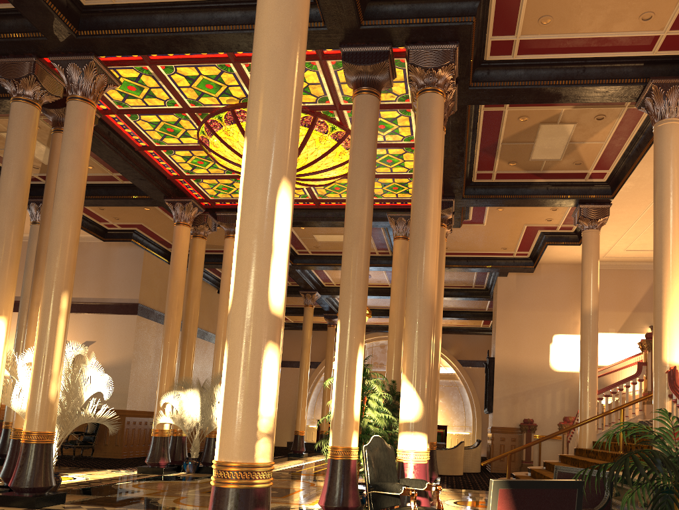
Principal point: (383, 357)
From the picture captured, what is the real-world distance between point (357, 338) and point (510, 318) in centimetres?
1134

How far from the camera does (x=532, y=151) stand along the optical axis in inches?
408

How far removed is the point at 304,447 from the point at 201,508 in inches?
496

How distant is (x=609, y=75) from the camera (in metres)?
7.80

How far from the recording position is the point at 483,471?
17123 mm

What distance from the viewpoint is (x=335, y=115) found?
372 inches

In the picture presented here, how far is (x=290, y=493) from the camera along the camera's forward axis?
9632mm

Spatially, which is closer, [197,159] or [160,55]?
[160,55]

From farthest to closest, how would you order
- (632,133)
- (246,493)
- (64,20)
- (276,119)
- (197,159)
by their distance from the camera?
(197,159) > (632,133) > (64,20) > (276,119) > (246,493)

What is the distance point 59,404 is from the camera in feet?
25.9

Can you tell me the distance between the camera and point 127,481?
34.2ft

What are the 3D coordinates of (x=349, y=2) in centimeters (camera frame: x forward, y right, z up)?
(650, -45, 401)

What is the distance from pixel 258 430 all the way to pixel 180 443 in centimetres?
1022

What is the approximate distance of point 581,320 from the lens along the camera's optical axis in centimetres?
1177

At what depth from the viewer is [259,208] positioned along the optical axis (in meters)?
3.56

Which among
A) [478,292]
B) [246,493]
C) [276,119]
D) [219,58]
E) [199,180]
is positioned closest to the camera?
[246,493]

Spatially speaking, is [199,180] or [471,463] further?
[471,463]

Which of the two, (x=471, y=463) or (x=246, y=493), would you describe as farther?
(x=471, y=463)

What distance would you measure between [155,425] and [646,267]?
14.0m

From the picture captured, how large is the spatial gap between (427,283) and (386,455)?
2.40 metres

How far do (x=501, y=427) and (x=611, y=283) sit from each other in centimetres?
531

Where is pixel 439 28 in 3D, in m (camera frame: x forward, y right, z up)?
(6.86, 0.59, 3.91)

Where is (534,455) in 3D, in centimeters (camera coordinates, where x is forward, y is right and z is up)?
(1689, 443, -285)
